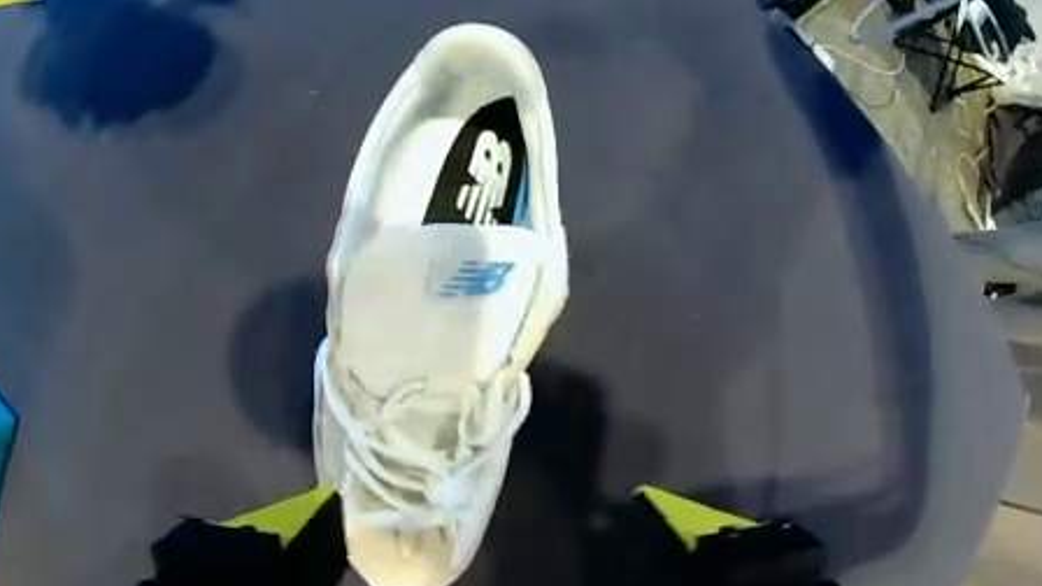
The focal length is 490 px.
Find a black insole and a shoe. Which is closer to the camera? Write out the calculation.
Black insole: at (477, 191), depth ≈ 24.7 cm
Shoe: at (445, 270), depth ≈ 19.9 cm
Comparison: 19.9 < 24.7
Answer: shoe
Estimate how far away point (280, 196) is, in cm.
27.6
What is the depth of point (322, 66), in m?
0.28
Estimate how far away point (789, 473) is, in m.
0.31
